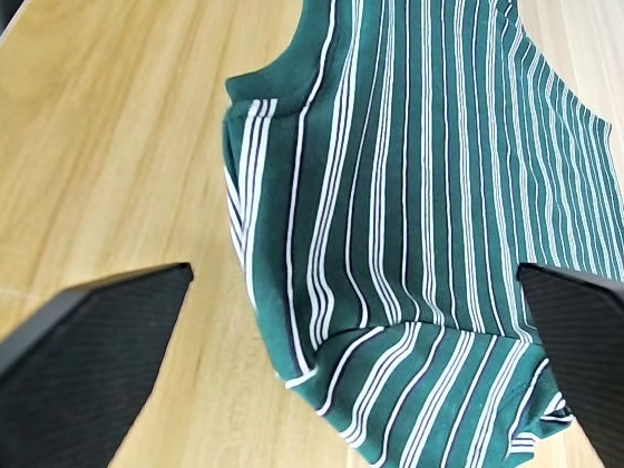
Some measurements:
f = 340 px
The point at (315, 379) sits 15.1 centimetres from the camera.
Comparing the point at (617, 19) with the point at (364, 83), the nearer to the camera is the point at (364, 83).
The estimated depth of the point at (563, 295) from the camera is 7.7 centimetres.
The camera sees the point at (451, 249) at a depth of 21.9 centimetres.
